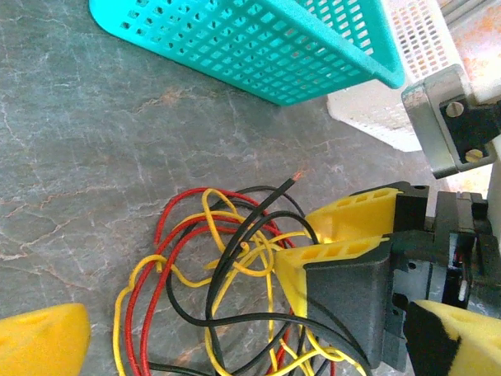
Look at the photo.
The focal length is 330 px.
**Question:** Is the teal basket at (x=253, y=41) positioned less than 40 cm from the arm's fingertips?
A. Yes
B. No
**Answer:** A

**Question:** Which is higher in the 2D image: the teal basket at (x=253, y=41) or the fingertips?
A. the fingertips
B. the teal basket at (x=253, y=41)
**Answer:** B

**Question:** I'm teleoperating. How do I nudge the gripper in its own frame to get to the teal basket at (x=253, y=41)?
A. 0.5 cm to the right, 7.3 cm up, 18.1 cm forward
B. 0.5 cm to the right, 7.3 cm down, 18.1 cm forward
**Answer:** A

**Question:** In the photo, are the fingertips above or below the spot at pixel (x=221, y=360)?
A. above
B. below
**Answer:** A

